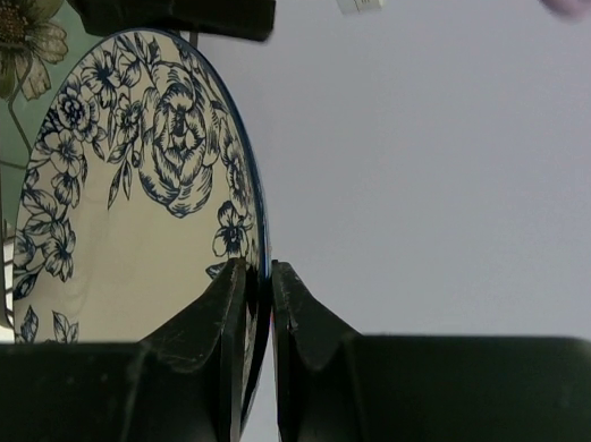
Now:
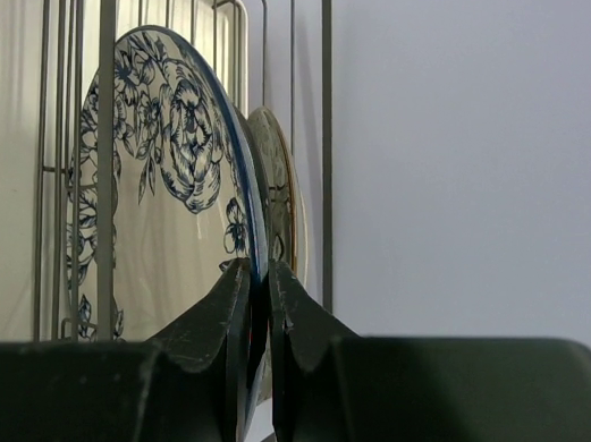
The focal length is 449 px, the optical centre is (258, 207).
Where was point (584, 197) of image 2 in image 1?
[386, 96]
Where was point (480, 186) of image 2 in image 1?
[317, 76]
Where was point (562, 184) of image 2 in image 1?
[373, 83]
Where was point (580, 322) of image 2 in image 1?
[364, 186]
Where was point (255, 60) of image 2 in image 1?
out of view
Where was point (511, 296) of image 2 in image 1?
[324, 165]
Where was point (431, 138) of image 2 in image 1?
[287, 28]
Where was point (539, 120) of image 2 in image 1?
[369, 28]
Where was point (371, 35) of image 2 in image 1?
out of view
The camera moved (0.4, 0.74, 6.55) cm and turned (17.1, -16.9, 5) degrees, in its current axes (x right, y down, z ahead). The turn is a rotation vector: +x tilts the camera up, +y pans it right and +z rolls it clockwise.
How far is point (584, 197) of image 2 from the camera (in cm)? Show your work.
Match in image 1: (386, 96)
Lens distortion: too large to triangulate
Estimated depth ≈ 30.0 cm
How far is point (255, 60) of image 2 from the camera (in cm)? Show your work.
Match in image 1: out of view, so can't triangulate
Estimated depth ≈ 47.7 cm
